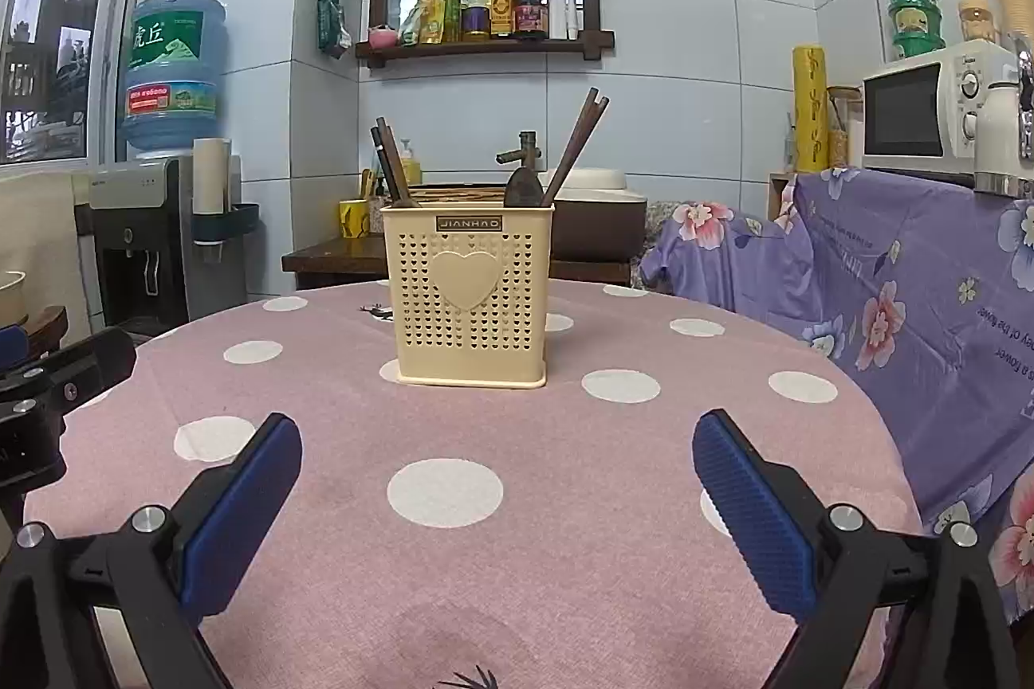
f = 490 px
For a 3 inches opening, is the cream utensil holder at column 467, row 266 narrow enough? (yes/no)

no

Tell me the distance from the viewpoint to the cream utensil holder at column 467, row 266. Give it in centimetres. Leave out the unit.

39.3

